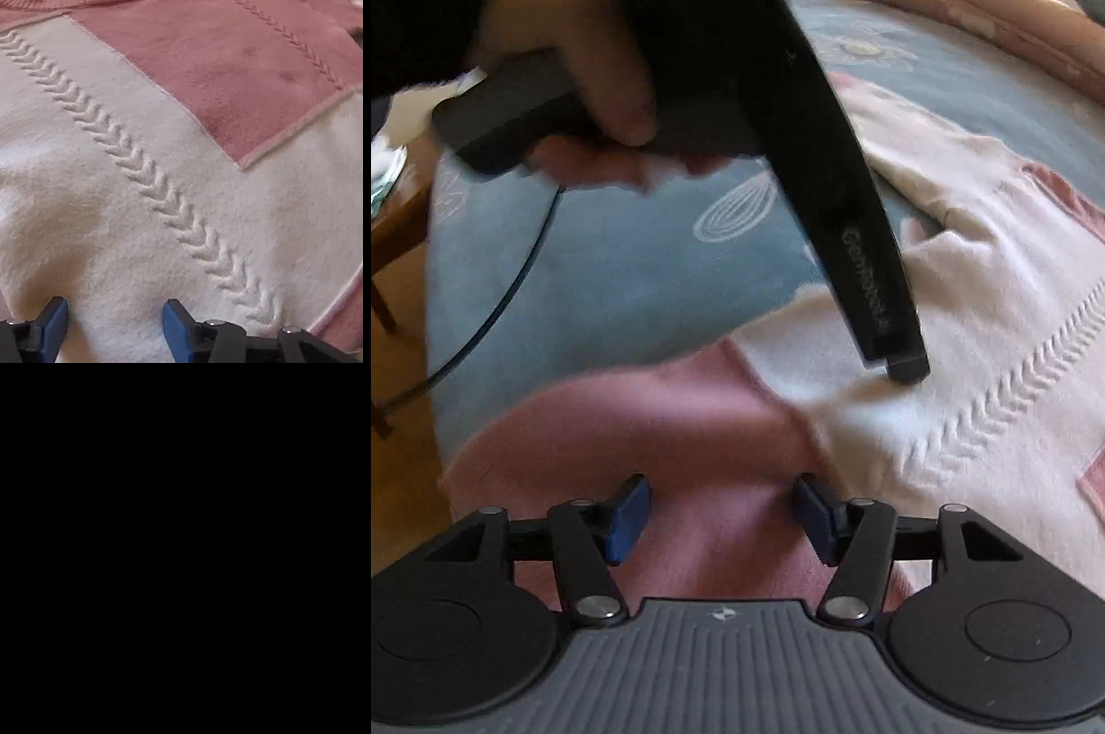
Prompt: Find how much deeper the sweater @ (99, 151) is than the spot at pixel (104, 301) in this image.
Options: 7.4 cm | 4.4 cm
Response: 4.4 cm

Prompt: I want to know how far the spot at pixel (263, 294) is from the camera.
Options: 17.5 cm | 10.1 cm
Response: 17.5 cm

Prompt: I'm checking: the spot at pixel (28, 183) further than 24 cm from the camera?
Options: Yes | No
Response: No

